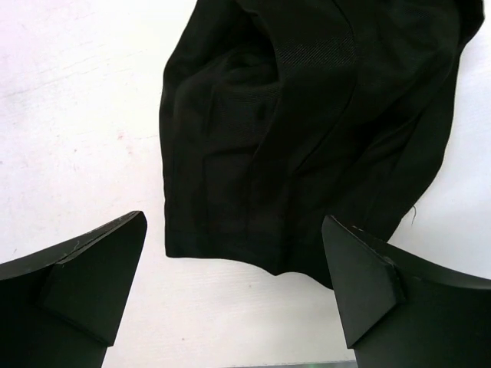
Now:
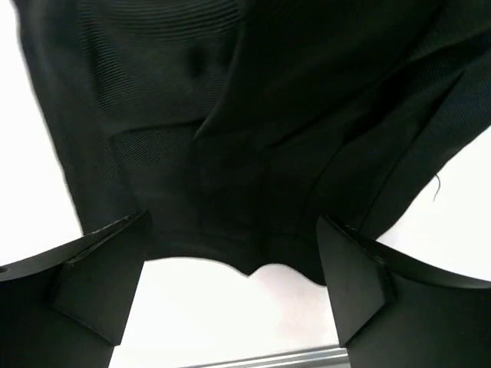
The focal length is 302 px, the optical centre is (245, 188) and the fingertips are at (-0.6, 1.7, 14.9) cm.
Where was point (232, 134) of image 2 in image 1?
[274, 162]
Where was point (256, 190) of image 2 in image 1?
[285, 206]
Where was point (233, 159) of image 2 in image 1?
[272, 180]
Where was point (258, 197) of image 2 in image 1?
[287, 211]
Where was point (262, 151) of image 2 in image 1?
[292, 174]
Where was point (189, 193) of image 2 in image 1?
[242, 204]
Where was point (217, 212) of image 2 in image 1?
[258, 221]
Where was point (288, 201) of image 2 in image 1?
[307, 217]
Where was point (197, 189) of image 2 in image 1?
[247, 200]
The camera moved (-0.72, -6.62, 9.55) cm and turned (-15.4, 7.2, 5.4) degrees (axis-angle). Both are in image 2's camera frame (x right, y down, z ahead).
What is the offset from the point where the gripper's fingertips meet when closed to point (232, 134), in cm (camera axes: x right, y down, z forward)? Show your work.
Match in image 1: (274, 162)
Lens distortion: small
With the camera's turn undone = (274, 162) rotated by (15.4, -7.2, -5.4) degrees = (230, 75)
Parallax in y = 75 - 134 = -59 px
Pixels from centre = 75 - 188 = -113 px
Depth = (focal length · move down - pixels from centre · move ahead) / parallax = (302 · (-6.62) - (-113) · 9.55) / (-59) = (-1999.24 - (-1079.15)) / (-59) = -920.09 / (-59) = 15.6 cm
Right of the camera = (x - centre x) · depth / focal length = (232 - 245) · 15.6 / 302 = -0.7 cm
Down from the camera = (y - centre y) · depth / focal length = (134 - 188) · 15.6 / 302 = -2.8 cm
From the fingertips = (right, down, depth) - fingertips = (-0.7, -2.8, 15.6) - (-0.6, 1.7, 14.9) = (-0.1, -4.5, 0.7) cm
Would closing now pinch that exact spot? no
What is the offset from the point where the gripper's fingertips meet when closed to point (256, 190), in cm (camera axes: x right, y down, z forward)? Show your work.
Match in image 1: (285, 206)
Lens distortion: small
With the camera's turn undone = (285, 206) rotated by (15.4, -7.2, -5.4) degrees = (245, 122)
Parallax in y = 122 - 190 = -68 px
Pixels from centre = 122 - 188 = -66 px
Depth = (focal length · move down - pixels from centre · move ahead) / parallax = (302 · (-6.62) - (-66) · 9.55) / (-68) = (-1999.24 - (-630.3)) / (-68) = -1368.94 / (-68) = 20.1 cm
Right of the camera = (x - centre x) · depth / focal length = (256 - 245) · 20.1 / 302 = 0.7 cm
Down from the camera = (y - centre y) · depth / focal length = (190 - 188) · 20.1 / 302 = 0.1 cm
From the fingertips = (right, down, depth) - fingertips = (0.7, 0.1, 20.1) - (-0.6, 1.7, 14.9) = (1.3, -1.6, 5.2) cm
Would closing now pinch that exact spot? no
